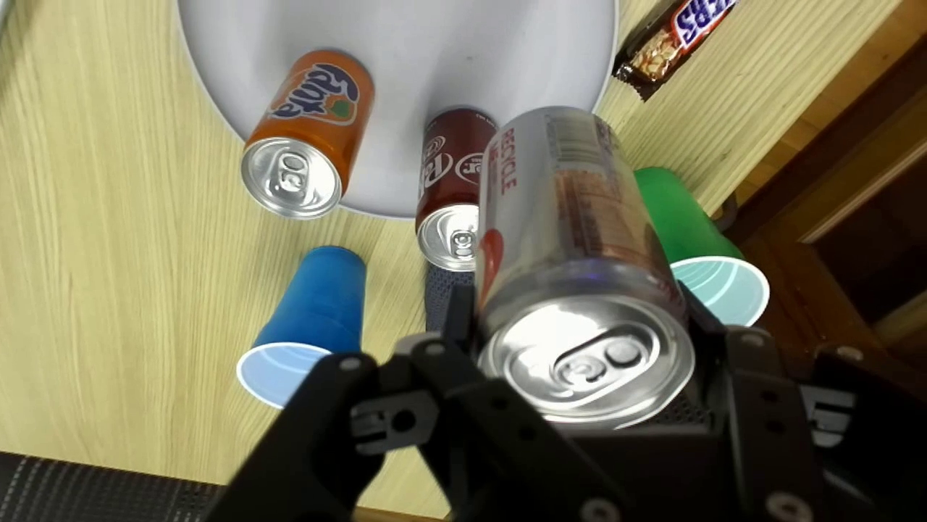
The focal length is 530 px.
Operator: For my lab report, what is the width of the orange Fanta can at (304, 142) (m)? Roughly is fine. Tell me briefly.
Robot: Somewhere near 0.05 m.
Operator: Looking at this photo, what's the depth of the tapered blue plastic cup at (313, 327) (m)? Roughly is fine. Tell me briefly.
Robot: 0.38 m.
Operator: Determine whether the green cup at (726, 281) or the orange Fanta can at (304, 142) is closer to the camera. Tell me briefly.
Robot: The orange Fanta can, by the look of it.
